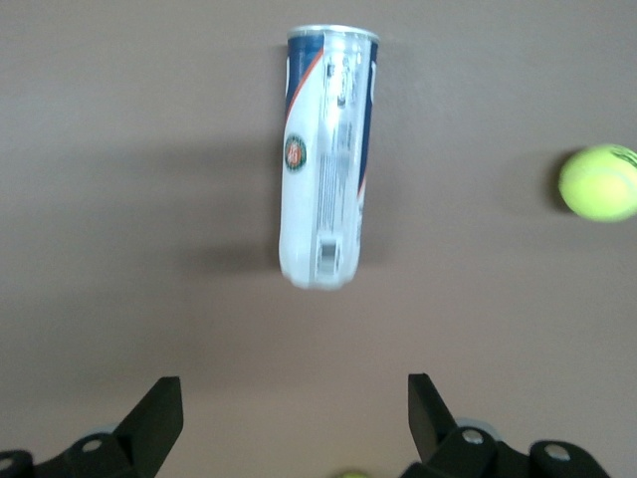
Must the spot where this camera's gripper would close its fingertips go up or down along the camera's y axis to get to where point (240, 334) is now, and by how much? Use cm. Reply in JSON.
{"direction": "down", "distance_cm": 4.4}

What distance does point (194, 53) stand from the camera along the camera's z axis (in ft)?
1.120

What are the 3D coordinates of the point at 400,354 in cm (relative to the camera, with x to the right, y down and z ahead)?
(8.9, 12.7, 43.2)

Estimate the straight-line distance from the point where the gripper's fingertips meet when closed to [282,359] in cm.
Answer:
28.4

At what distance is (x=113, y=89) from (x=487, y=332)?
0.450 m

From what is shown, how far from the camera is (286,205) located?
32.5 centimetres

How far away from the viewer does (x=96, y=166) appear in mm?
372

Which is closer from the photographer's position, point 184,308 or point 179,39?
point 179,39

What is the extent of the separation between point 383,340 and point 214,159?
0.261 m

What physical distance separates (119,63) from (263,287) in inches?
9.85

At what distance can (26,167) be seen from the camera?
1.224 feet

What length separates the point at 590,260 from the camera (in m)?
0.396

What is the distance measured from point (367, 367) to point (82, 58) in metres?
0.420

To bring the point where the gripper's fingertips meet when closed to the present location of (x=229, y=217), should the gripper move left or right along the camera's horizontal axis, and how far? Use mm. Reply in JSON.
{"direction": "left", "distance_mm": 81}

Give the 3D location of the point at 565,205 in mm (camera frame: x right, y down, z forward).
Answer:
(243, -35, 379)

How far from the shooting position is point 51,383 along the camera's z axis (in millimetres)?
448

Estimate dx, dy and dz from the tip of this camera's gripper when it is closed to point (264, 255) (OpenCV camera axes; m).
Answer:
(-0.048, -0.044, 0.235)

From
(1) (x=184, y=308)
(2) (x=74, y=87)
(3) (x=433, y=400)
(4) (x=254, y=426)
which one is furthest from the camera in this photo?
(4) (x=254, y=426)

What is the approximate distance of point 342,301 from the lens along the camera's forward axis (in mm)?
413

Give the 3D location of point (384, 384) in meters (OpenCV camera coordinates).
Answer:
(0.074, 0.167, 0.444)

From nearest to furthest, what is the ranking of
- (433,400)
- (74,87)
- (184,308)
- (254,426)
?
1. (433,400)
2. (74,87)
3. (184,308)
4. (254,426)

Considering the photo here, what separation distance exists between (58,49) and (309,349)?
0.377 metres

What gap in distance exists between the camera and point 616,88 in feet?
1.135

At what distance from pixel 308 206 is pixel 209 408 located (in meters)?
0.297

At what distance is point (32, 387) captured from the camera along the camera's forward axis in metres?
0.449

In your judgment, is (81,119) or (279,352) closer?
(81,119)
